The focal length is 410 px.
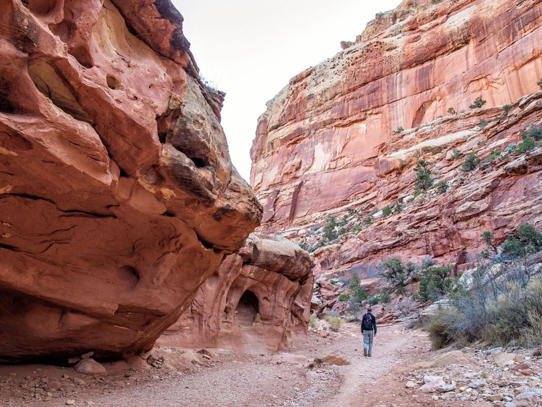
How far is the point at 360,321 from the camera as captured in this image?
2164 centimetres

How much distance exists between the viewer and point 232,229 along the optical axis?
7010 millimetres

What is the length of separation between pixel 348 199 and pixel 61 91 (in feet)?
133

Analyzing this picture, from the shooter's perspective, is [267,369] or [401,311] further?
[401,311]

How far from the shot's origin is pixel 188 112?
5840 mm

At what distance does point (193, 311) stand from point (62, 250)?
15.5 ft

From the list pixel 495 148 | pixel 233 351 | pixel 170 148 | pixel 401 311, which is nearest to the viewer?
pixel 170 148

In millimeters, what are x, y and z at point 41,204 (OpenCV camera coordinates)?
(-2828, 10, 5068)

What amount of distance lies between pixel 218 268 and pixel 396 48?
44.9 metres

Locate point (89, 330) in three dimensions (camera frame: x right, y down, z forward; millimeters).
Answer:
(-2879, 2004, 6574)

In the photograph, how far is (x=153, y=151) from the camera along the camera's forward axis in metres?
5.17

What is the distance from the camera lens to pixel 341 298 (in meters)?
25.9

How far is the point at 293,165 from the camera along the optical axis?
5220 centimetres

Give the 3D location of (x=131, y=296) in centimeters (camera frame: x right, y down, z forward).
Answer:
(-225, 150, 666)

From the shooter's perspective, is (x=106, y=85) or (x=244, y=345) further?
(x=244, y=345)

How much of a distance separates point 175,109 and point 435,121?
3980 cm

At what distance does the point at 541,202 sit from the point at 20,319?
2203 cm

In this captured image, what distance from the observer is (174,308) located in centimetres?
729

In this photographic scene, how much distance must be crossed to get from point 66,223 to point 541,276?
1181 cm

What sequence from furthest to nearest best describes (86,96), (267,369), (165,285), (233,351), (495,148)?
1. (495,148)
2. (233,351)
3. (267,369)
4. (165,285)
5. (86,96)

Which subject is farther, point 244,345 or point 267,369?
point 244,345

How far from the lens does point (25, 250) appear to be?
18.0 feet

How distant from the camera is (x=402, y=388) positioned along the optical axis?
20.9ft
